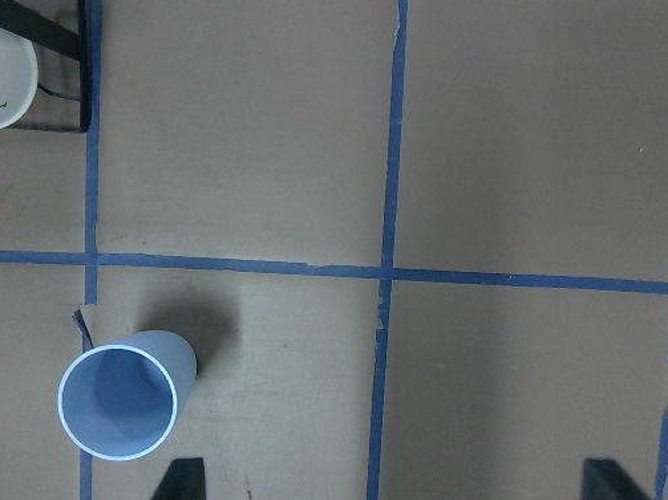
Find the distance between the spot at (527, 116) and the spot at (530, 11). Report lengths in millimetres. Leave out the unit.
81
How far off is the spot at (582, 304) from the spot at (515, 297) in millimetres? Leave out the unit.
55
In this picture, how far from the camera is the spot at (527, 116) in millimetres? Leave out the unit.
491
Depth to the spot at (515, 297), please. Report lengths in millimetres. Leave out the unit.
503
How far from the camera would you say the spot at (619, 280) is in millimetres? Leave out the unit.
500
